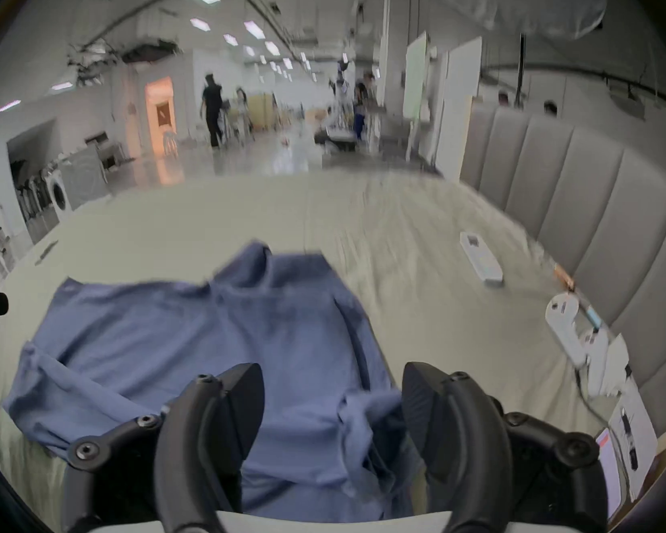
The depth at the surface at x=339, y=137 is 3.29 metres.
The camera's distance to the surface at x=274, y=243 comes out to 0.41 metres.
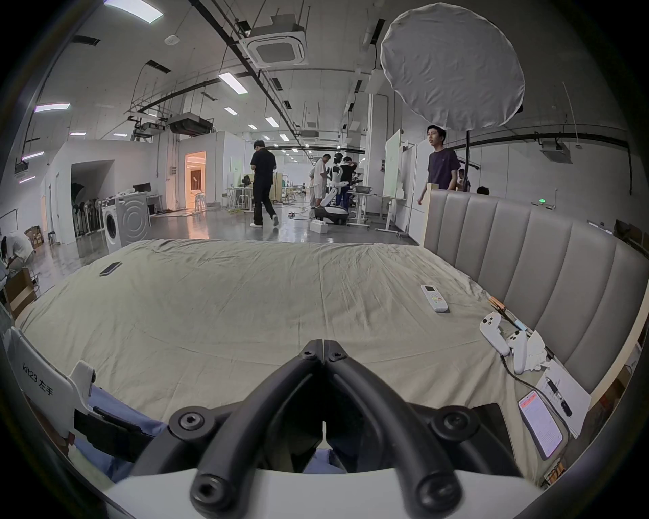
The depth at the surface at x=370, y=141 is 4.98 metres.
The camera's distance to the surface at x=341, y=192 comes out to 4.05 metres.
